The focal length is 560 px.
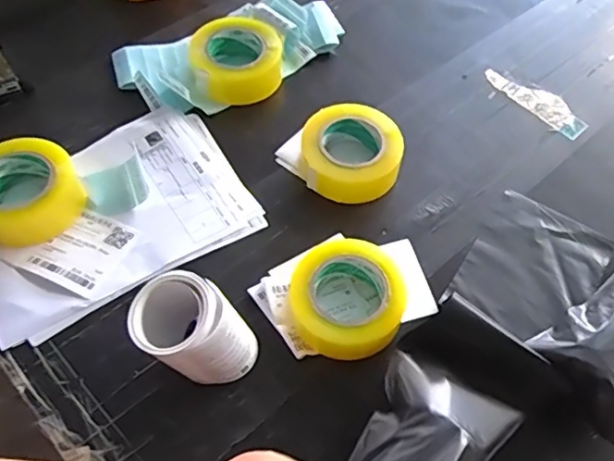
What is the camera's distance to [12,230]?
26.14 inches

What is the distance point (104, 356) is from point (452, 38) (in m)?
0.674

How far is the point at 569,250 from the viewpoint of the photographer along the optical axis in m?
0.669

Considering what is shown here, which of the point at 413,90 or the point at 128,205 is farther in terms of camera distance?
the point at 413,90

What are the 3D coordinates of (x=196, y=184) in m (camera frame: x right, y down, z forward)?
(-0.137, -0.056, 0.713)

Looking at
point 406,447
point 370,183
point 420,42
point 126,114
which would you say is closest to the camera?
point 406,447

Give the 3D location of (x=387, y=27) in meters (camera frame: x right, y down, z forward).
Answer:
(0.129, -0.319, 0.897)

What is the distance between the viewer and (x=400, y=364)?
549 mm

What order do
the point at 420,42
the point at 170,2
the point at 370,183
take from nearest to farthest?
the point at 370,183
the point at 420,42
the point at 170,2

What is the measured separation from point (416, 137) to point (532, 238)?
20.7 cm

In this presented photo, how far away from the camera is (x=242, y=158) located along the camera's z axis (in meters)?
0.741

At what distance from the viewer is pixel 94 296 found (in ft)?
2.093

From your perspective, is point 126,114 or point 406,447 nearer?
point 406,447

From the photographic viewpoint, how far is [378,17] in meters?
0.911

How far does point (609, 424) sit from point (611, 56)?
59.9 cm

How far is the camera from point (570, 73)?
83.3 cm

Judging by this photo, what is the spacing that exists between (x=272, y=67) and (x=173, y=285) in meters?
0.374

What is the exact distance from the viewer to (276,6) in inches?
34.07

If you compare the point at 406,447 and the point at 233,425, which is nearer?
the point at 406,447

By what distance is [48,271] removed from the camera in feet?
2.148

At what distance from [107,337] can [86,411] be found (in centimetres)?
8.1

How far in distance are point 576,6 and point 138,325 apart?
2.796 ft

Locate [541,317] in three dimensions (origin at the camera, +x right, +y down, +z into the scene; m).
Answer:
(0.266, 0.099, 0.615)
